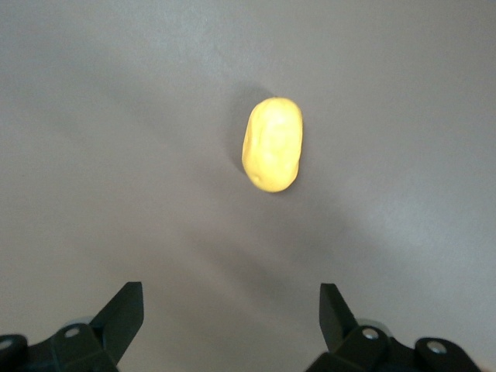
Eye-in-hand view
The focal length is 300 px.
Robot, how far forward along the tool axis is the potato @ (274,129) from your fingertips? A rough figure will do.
4 inches.

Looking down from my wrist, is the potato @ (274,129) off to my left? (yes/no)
no

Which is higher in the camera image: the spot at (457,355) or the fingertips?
The fingertips are higher in the camera image.

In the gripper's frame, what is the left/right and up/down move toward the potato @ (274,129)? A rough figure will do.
1 inch right, then 4 inches up.

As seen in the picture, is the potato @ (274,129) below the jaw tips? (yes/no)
No.

